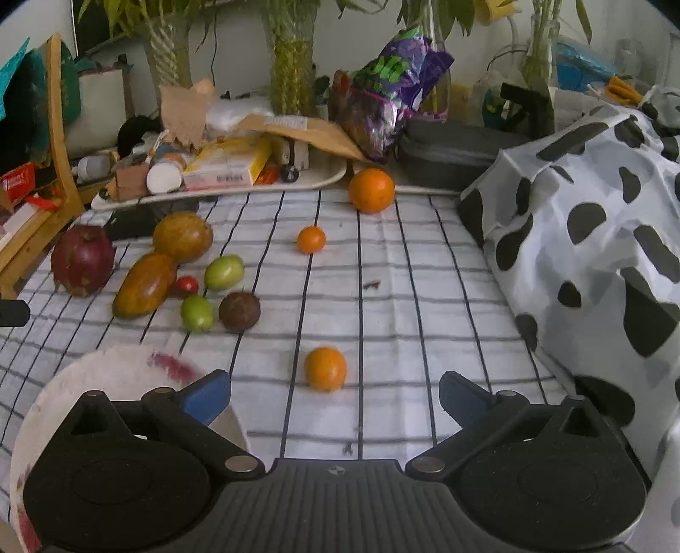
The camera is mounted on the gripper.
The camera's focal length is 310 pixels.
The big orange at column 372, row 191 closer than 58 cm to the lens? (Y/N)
Y
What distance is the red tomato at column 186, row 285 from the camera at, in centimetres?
Roughly 26.1 cm
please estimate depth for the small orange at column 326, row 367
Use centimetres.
Roughly 19.8 cm
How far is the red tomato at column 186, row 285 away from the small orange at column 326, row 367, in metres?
Roughly 0.151 m
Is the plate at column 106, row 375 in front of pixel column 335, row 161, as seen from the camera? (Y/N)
Y
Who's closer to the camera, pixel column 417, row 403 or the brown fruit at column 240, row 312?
Pixel column 417, row 403
